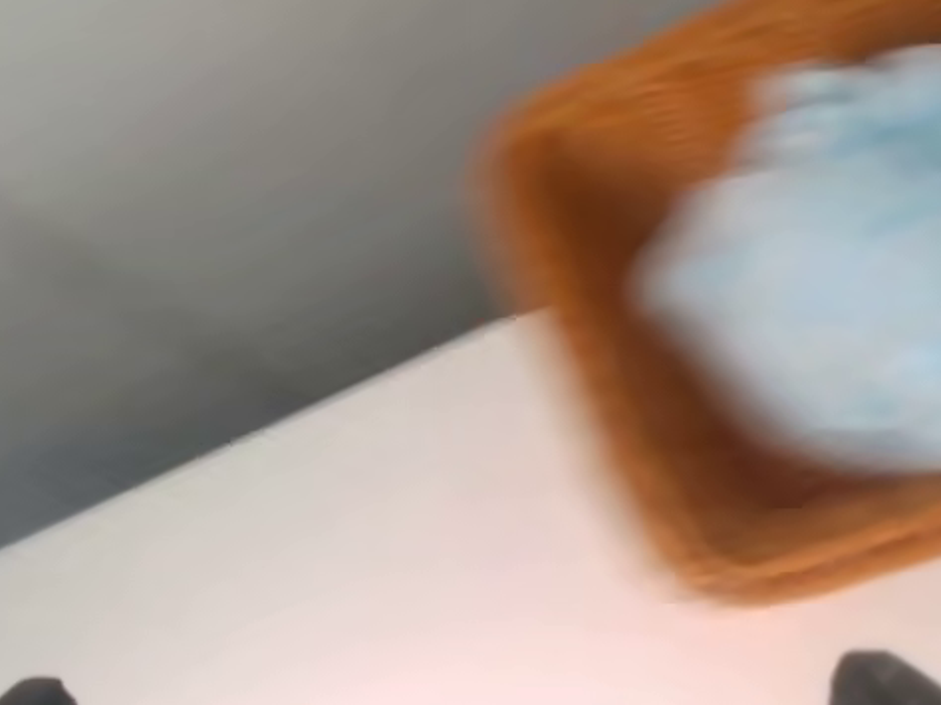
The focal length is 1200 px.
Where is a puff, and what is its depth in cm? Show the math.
Pixel: (866, 255)
Edges: (829, 62), (829, 463)
Size in pixels = 463 - 62 = 401 px
Actual size: about 14.1 cm
Depth = focal length * actual size / size in pixels = 1200 * 14.1 / 401 = 42.2 cm
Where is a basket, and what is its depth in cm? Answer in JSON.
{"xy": [610, 414], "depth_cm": 41.9}
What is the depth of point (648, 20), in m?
0.55
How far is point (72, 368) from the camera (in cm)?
63.0
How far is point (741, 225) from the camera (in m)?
0.43
